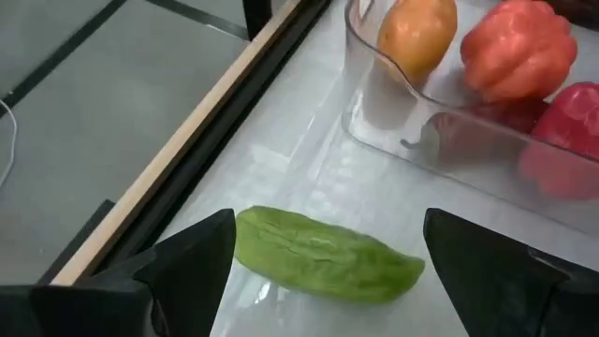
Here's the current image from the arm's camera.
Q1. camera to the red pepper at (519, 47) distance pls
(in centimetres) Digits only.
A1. 20.6

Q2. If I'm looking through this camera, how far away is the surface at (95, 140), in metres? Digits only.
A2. 1.212

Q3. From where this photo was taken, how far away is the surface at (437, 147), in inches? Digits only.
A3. 9.1

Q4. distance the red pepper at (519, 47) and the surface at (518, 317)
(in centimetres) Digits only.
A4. 20.9

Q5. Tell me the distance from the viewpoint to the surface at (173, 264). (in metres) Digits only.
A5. 0.067

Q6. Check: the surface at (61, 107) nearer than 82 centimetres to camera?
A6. no

